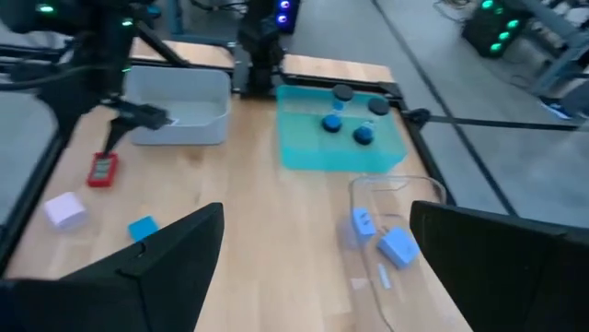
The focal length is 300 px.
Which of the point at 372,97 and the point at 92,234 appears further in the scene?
the point at 372,97

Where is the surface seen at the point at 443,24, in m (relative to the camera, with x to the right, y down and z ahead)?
(1.740, -1.608, 3.438)

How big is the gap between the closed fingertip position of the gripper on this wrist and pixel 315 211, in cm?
43.9

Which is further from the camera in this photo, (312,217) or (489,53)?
(489,53)

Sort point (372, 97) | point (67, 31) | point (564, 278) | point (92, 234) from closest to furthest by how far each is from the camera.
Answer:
point (564, 278), point (67, 31), point (92, 234), point (372, 97)

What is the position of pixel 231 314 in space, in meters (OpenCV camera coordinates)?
(-0.085, 0.209, 0.410)

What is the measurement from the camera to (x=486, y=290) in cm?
7.3

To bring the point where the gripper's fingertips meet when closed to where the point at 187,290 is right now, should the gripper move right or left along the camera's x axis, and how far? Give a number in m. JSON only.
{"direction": "left", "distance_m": 0.038}

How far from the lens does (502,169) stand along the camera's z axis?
2038mm

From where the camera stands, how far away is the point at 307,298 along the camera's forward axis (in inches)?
17.49

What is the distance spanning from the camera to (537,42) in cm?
296.0

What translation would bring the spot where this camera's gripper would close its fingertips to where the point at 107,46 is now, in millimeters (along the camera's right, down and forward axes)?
(-236, -160, 250)

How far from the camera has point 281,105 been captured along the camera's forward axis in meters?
0.643

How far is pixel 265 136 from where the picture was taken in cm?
63.4

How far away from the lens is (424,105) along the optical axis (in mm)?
2335

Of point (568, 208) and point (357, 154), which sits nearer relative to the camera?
point (357, 154)

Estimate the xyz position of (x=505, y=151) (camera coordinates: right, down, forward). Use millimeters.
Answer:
(1554, -84, 2165)

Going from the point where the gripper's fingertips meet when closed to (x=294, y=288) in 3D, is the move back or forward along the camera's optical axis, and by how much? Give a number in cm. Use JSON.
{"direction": "forward", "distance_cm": 34.1}

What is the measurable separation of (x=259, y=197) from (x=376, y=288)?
0.804ft

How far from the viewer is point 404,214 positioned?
57.7 centimetres

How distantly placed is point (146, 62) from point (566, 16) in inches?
142.79

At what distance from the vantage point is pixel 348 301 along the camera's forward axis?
0.454 metres

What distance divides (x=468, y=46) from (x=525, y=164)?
1.679m

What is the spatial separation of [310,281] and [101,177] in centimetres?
37.8

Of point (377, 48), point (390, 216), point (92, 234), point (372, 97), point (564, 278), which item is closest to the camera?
point (564, 278)

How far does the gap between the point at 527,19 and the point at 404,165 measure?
10.782ft

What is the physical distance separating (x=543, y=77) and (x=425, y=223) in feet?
11.927
